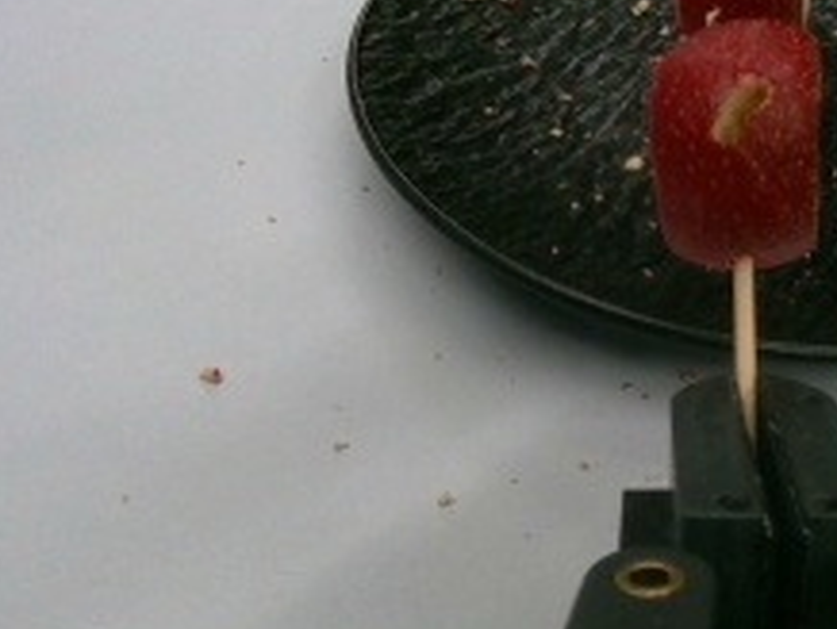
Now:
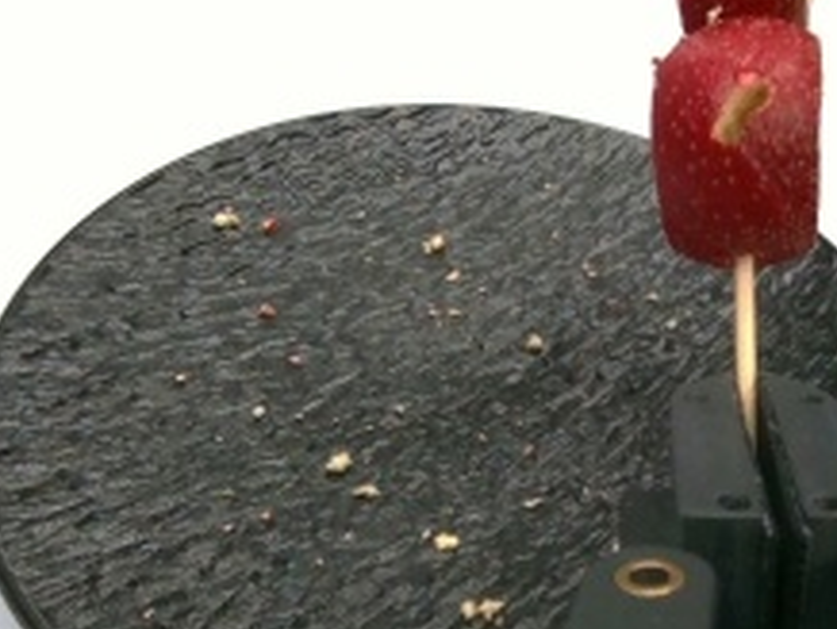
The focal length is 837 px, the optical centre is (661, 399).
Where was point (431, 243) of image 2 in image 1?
[639, 6]
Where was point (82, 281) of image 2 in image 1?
[390, 41]
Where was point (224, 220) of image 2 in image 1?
out of view
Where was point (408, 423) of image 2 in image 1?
hidden
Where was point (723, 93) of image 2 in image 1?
moved
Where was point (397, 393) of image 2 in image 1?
hidden
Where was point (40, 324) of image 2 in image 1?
[376, 70]
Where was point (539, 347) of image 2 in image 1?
hidden
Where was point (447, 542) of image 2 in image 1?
hidden
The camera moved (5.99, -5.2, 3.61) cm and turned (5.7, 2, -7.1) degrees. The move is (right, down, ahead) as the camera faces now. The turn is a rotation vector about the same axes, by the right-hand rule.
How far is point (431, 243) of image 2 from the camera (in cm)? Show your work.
Same point in image 1: (639, 6)
Lens distortion: small
Without the rotation = (639, 6) rotated by (-5.7, -2, 7.1) degrees = (653, 102)
Shift in x = 653 − 431 = 222 px
Pixels from centre = 653 − 661 = -8 px
Depth = (focal length × move right − pixels from centre × move ahead) / shift = (837 × 5.99 − (-8) × 3.61) / 222 = (5013.63 − (-28.88)) / 222 = 5042.51 / 222 = 22.7 cm
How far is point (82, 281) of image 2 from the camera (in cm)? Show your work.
Same point in image 1: (390, 41)
Lens distortion: small
Without the rotation = (390, 41) rotated by (-5.7, -2, 7.1) degrees = (409, 101)
Shift in x = 409 − 82 = 327 px
Pixels from centre = 409 − 661 = -252 px
Depth = (focal length × move right − pixels from centre × move ahead) / shift = (837 × 5.99 − (-252) × 3.61) / 327 = (5013.63 − (-909.72)) / 327 = 5923.35 / 327 = 18.1 cm
